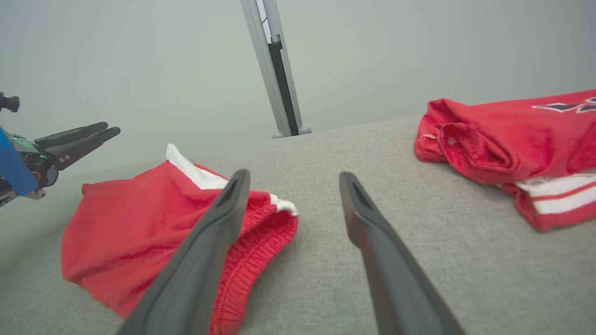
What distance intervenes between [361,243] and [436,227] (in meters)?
0.126

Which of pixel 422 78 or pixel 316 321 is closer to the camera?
pixel 316 321

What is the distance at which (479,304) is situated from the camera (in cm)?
12.5

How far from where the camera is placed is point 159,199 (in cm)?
26.8

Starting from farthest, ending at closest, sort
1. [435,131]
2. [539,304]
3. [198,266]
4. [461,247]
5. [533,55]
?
1. [533,55]
2. [435,131]
3. [461,247]
4. [539,304]
5. [198,266]

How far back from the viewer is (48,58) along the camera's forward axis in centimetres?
62.9

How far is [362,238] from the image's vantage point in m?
0.077

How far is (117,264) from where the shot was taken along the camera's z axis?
0.599ft

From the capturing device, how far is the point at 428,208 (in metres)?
0.187

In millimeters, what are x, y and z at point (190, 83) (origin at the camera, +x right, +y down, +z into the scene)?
(-304, -235, 643)

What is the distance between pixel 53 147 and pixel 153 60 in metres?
0.466

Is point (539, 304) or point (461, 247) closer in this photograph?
point (539, 304)

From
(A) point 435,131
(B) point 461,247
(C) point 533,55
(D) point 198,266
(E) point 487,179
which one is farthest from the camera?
(C) point 533,55

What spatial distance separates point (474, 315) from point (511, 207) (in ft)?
0.321

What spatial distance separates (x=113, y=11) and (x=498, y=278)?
0.867 meters

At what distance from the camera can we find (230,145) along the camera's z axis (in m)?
0.739

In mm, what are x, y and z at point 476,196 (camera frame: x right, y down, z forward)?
(150, 26, 187)

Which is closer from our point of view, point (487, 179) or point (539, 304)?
point (539, 304)

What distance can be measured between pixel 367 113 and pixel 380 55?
0.511 ft

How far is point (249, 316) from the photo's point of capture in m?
0.147

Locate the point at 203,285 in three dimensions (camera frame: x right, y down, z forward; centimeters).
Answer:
(-2.6, 3.3, 6.2)

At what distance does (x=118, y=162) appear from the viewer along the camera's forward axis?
809 mm

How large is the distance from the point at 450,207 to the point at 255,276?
0.530 feet
